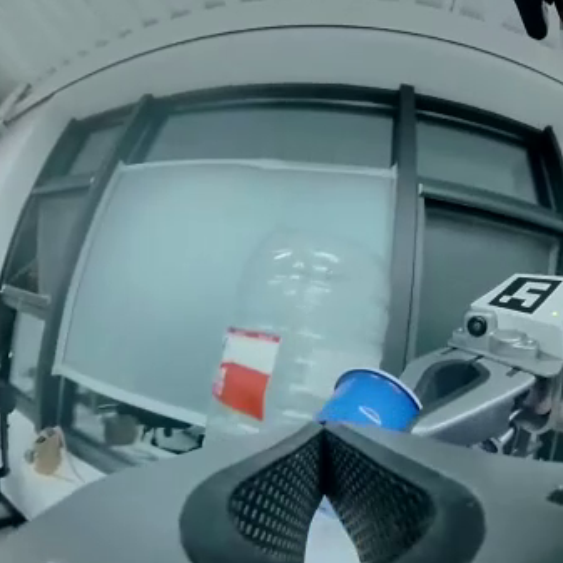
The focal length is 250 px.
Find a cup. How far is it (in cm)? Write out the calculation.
Position in the image: (373, 398)
Opposite edges: (333, 393), (419, 406)
Apparent size = √((419 - 333)² + (406 - 393)²) = 87 px
Actual size ≈ 5.5 cm
Distance from the camera = focal length × actual size / apparent size = 250 × 5.5 / 87 = 15.8 cm
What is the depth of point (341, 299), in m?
0.340
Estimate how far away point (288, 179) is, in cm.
111.5
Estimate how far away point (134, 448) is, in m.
1.104
